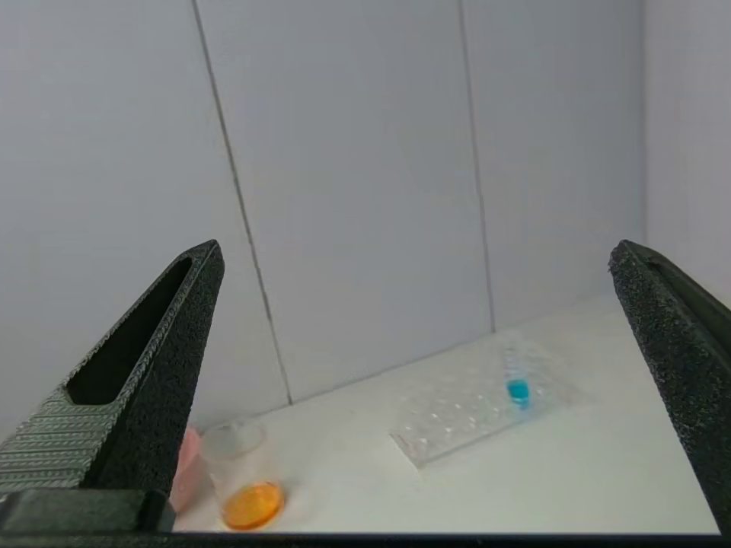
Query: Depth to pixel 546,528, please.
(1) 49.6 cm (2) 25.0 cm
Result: 1
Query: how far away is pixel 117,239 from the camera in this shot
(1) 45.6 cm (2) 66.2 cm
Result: 2
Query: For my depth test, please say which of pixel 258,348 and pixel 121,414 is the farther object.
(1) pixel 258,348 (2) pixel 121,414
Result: 1
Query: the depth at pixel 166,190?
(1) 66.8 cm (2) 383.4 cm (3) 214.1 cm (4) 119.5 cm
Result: 1
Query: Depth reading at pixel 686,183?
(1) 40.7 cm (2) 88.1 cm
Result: 2
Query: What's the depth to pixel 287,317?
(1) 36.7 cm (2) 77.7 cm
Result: 2
